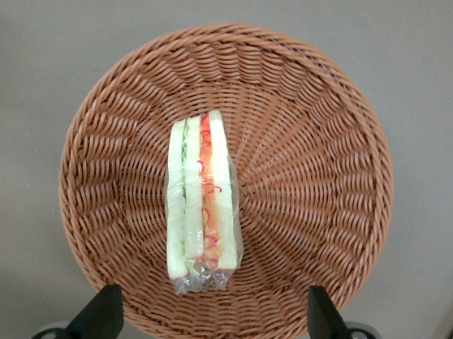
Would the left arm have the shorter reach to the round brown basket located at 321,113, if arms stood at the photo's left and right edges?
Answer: No
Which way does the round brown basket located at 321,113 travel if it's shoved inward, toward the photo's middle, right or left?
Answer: Left
